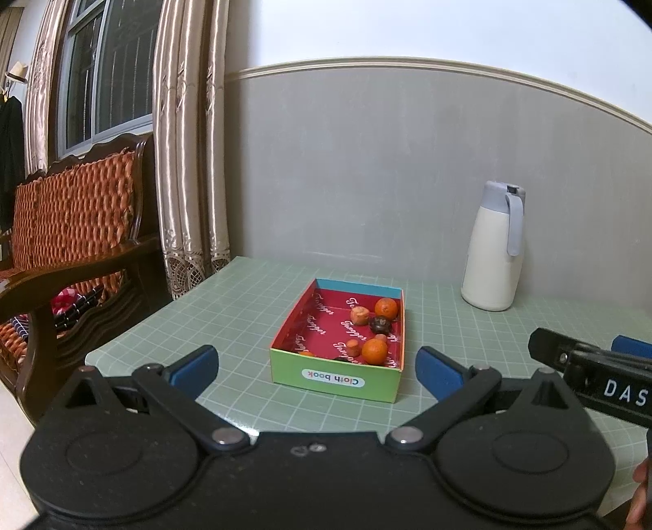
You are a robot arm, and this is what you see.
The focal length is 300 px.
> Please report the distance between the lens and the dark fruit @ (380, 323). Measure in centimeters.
It's roughly 49 cm from the lens.
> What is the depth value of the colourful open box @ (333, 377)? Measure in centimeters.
It's roughly 36 cm from the lens.
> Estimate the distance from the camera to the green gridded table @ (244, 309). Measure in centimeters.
Approximately 57 cm.
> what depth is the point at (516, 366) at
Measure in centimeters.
Roughly 40 cm.
